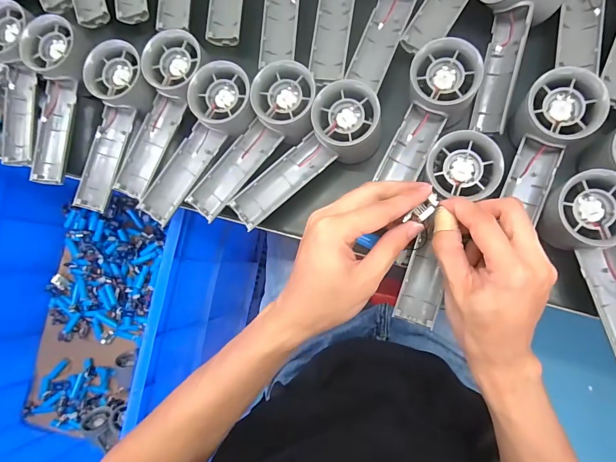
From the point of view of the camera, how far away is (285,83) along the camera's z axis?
1.070ft

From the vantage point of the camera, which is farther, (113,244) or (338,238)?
(113,244)

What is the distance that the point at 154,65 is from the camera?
0.353 metres

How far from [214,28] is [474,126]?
0.888ft

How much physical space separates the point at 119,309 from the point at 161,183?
0.566 meters

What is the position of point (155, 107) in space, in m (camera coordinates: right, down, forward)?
(-0.146, -0.121, 0.370)

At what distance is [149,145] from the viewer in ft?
1.231

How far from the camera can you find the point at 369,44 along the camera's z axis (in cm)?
33.8

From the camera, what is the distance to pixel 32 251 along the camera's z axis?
2.652 feet

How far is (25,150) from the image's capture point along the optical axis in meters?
0.401

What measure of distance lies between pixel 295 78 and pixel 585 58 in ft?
0.811

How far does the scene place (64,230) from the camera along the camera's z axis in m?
0.856

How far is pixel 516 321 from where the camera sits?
232mm

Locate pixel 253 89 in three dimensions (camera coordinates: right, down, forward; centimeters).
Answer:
(-4.5, -12.3, 32.2)

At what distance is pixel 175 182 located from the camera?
36.5 cm

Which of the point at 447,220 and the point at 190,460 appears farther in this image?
the point at 190,460

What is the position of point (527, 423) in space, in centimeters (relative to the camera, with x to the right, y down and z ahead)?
(16.2, 14.2, 25.3)

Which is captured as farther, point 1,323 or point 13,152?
point 1,323

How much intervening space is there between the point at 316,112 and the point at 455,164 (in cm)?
12.4

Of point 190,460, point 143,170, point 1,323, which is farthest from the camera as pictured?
point 1,323

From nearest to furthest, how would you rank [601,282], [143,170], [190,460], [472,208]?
[472,208], [601,282], [190,460], [143,170]

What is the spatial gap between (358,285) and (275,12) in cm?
28.2

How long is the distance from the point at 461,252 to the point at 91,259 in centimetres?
81.6
